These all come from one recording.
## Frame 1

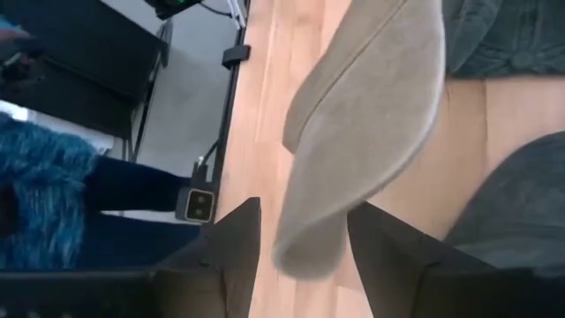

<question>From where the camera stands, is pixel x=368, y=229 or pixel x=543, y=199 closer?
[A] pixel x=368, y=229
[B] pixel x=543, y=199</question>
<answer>A</answer>
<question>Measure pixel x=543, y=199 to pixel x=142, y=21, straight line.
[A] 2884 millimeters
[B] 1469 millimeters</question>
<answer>A</answer>
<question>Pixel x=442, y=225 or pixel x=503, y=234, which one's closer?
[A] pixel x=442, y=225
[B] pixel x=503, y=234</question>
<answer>B</answer>
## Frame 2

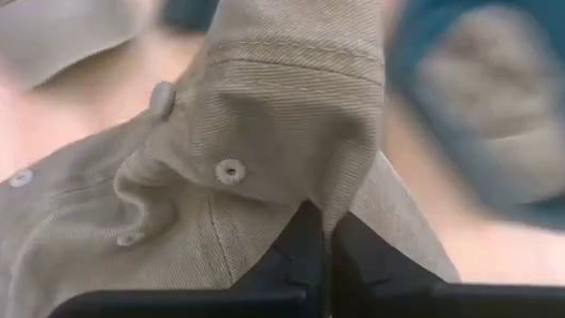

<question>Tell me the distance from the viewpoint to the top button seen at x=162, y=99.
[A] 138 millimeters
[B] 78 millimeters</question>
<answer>A</answer>
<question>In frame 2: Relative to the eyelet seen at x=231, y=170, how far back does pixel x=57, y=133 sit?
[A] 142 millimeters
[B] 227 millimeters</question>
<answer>B</answer>
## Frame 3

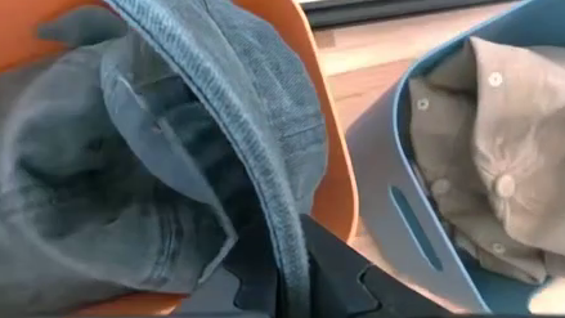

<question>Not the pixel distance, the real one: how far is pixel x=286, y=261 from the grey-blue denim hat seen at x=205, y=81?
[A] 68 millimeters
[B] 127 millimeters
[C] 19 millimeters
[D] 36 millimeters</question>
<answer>D</answer>
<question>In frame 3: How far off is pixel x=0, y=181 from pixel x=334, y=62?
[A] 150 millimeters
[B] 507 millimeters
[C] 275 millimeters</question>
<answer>C</answer>
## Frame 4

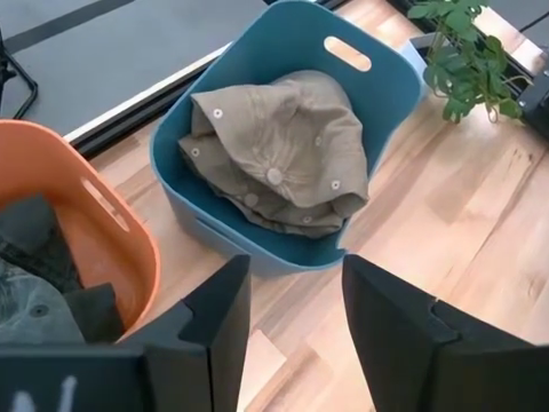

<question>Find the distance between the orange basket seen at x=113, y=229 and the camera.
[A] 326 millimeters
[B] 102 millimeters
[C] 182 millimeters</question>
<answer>A</answer>
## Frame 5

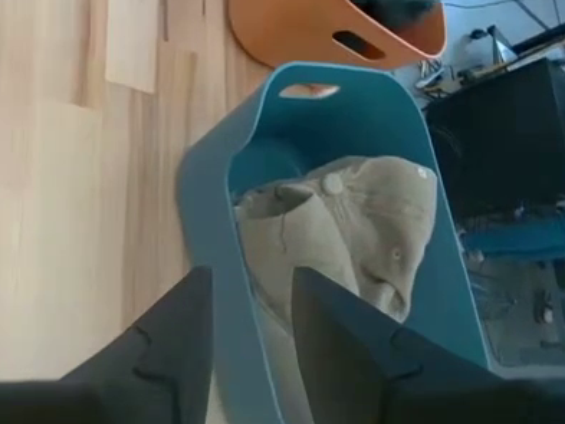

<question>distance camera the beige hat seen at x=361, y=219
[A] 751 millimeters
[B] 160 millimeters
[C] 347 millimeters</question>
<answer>C</answer>
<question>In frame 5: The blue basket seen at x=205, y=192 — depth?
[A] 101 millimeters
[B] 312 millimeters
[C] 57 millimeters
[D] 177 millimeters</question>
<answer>B</answer>
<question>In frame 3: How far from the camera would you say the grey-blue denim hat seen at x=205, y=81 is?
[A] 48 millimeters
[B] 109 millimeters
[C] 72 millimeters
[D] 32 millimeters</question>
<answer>C</answer>
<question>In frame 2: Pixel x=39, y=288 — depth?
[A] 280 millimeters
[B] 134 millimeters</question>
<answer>B</answer>
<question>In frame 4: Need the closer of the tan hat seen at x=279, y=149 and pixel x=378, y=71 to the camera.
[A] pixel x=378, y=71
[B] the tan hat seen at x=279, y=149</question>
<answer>B</answer>
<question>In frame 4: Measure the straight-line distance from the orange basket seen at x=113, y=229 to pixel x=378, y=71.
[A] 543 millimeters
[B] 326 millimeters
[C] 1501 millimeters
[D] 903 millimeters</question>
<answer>B</answer>
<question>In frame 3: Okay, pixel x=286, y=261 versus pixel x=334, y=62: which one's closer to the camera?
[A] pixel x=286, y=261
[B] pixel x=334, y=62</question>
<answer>A</answer>
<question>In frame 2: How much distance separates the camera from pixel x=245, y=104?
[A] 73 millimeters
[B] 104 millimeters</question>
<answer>B</answer>
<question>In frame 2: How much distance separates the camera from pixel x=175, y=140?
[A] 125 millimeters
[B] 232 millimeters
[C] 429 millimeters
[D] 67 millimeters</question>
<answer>A</answer>
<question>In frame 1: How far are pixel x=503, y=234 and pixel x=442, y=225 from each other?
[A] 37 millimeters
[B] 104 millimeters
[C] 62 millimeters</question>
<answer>C</answer>
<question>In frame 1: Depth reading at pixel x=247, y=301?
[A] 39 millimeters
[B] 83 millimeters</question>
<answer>B</answer>
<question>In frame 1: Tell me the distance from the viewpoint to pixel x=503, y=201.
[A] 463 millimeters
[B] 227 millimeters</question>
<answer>B</answer>
